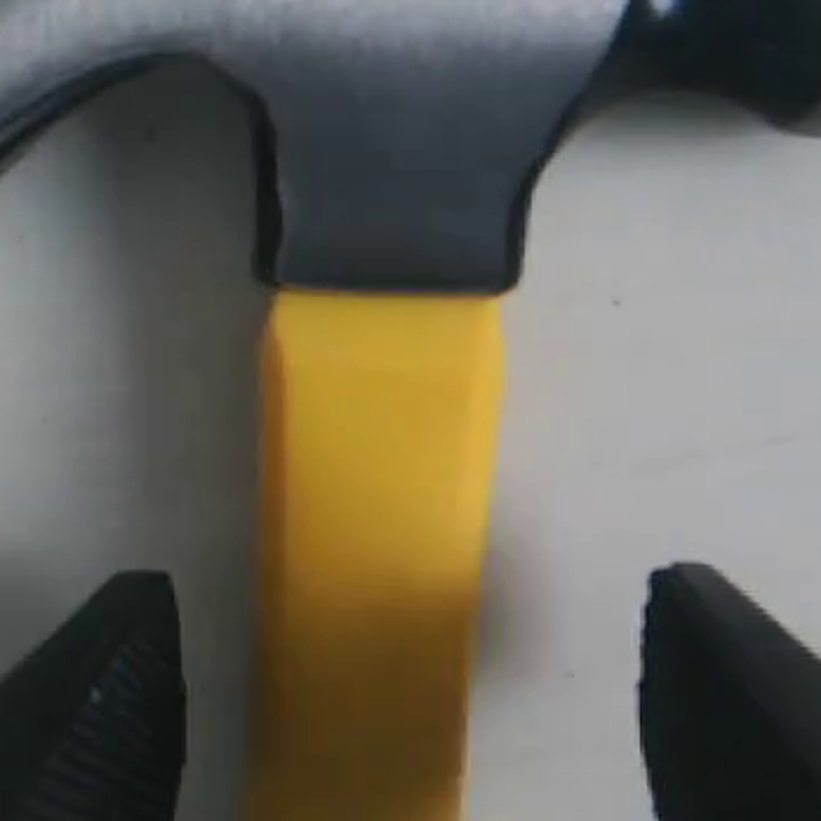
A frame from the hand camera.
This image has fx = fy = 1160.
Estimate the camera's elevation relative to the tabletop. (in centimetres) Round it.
13 cm.
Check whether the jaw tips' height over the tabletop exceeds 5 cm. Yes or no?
No.
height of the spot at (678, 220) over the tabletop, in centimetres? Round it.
0 cm.
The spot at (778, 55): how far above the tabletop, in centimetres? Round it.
2 cm.
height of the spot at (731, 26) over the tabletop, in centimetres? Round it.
2 cm.
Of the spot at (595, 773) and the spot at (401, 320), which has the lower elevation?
The spot at (595, 773).
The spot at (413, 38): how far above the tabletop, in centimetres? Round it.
3 cm.
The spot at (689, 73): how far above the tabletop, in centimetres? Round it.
2 cm.
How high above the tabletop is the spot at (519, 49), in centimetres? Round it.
3 cm.
